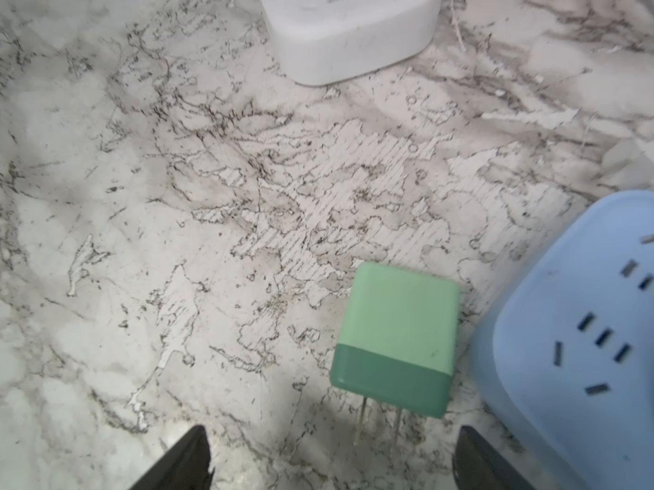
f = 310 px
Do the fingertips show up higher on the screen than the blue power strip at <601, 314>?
no
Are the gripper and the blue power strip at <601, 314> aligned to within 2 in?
no
